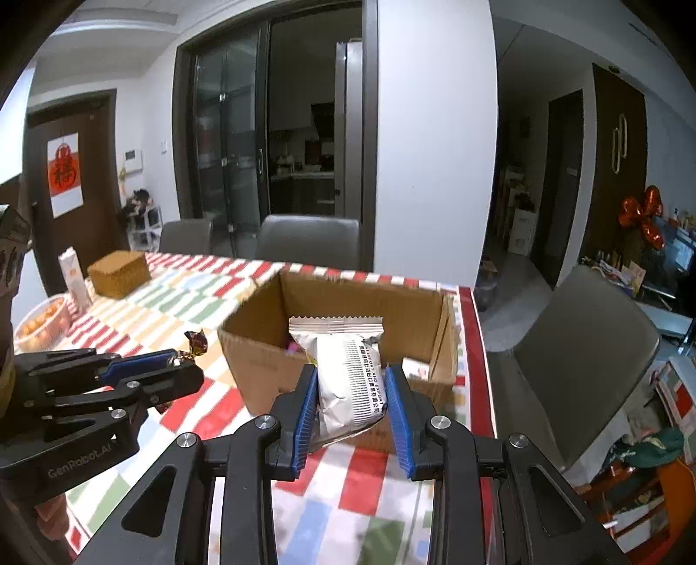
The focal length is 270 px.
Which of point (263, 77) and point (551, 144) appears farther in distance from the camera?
point (551, 144)

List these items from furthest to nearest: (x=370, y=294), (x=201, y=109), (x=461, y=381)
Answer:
(x=201, y=109), (x=461, y=381), (x=370, y=294)

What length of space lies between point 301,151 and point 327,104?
0.841 m

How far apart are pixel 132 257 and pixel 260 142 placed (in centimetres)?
116.0

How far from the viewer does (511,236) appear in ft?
9.632

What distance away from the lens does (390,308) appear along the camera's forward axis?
0.341 meters

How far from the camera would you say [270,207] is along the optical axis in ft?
5.431

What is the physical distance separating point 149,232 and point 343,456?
232.1 centimetres

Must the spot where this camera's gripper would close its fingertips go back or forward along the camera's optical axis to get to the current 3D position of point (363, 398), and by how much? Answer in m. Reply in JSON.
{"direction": "back", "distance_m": 0.024}

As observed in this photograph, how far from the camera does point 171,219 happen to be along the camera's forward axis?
5.943 ft

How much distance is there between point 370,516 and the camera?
213 millimetres

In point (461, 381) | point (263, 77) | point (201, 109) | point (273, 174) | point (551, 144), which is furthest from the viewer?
point (273, 174)

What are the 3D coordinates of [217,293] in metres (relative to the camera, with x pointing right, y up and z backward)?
(-0.336, 0.015, -0.614)

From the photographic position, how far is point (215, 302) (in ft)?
1.888

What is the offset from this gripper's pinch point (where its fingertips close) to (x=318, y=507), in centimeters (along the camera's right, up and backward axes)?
(-3.6, -18.5, -9.1)

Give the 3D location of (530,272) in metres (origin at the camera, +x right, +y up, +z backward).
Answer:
(2.004, 0.299, -2.533)

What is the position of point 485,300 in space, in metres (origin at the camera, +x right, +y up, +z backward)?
(0.984, -0.006, -1.812)

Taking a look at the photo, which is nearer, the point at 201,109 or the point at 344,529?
the point at 344,529

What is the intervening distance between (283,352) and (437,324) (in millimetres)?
202

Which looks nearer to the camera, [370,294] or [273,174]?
[370,294]

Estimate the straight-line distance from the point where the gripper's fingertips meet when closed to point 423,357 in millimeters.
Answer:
263

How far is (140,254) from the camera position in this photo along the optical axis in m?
0.646

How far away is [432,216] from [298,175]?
2.638 metres

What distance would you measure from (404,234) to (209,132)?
158.4 centimetres

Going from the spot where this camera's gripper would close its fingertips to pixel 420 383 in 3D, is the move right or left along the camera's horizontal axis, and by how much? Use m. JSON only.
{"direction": "right", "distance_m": 0.053}

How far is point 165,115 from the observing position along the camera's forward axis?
1.339m

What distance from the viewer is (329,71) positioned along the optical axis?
260.4 centimetres
